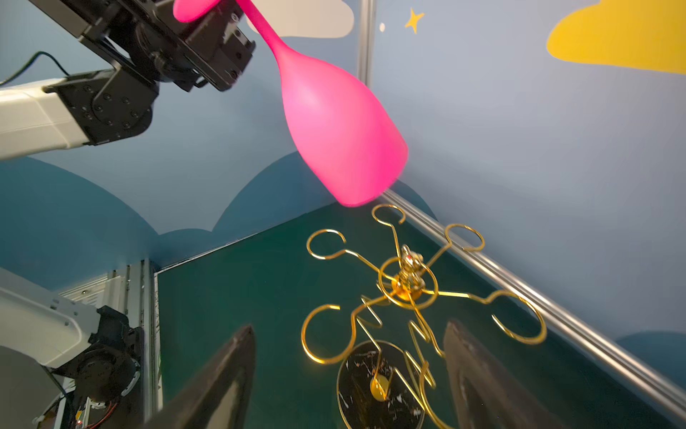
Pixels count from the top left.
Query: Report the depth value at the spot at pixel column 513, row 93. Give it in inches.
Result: about 19in
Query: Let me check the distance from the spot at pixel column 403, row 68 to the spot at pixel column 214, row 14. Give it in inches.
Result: about 24in
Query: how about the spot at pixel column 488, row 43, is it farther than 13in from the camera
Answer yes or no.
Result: yes
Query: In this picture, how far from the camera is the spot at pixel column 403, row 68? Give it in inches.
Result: about 27in
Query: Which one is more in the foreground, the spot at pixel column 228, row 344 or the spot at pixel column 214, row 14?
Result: the spot at pixel column 228, row 344
